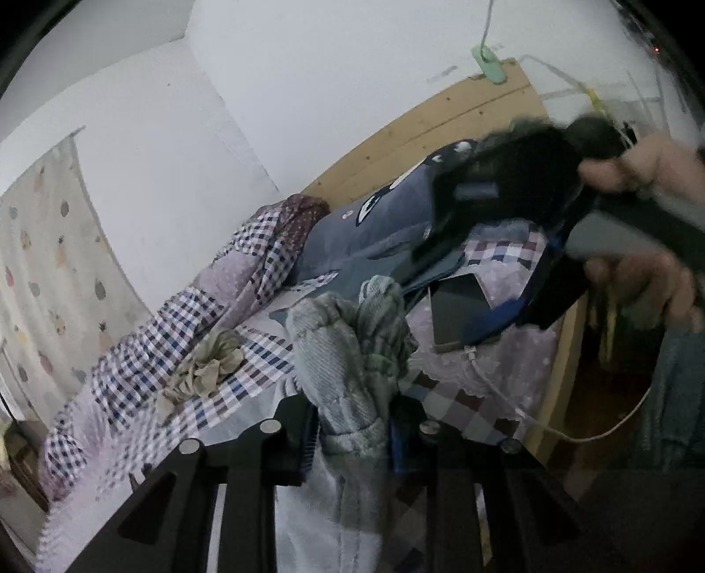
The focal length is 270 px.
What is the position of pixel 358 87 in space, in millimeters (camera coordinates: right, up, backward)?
(39, 841, -793)

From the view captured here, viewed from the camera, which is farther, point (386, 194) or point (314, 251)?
point (314, 251)

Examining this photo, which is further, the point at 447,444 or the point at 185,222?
the point at 185,222

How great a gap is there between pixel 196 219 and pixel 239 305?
0.746m

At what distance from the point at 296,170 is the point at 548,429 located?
153.3cm

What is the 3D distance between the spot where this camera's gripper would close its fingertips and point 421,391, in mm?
136

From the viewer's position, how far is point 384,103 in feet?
2.548

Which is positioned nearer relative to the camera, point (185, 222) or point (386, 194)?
point (386, 194)

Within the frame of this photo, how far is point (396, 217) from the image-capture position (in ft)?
2.000

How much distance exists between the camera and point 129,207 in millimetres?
1078

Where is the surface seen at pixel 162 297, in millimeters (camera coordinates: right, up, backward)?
(-995, 41, -1211)

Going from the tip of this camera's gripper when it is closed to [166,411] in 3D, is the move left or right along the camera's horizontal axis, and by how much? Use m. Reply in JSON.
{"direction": "left", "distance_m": 0.442}

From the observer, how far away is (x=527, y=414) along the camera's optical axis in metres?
0.199

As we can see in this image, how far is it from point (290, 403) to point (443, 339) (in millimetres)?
228

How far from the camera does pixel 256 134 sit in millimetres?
1384

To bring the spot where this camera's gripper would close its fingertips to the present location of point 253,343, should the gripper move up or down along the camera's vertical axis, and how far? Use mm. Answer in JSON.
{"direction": "down", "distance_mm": 66}

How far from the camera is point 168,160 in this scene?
1.190 metres

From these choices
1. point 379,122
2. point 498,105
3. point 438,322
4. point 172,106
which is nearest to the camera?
point 438,322

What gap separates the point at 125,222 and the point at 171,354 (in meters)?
0.907

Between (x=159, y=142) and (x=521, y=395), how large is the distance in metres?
1.960

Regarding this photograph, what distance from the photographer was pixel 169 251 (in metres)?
1.231

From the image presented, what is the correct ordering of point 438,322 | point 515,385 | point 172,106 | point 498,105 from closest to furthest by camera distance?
point 515,385 < point 438,322 < point 498,105 < point 172,106

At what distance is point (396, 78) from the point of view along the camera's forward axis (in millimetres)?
679

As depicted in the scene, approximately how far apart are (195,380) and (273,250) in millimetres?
679

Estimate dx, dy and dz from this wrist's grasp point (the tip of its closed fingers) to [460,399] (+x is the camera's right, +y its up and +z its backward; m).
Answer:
(0.099, -0.048, -0.082)

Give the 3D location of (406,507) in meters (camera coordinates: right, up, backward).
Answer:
(0.045, -0.156, -0.162)

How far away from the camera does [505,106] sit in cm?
48.4
